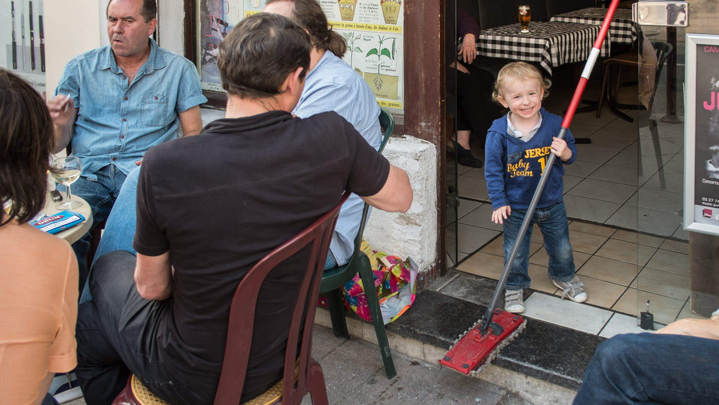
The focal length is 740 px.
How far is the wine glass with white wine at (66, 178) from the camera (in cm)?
241.4
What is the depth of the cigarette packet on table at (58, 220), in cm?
221.5
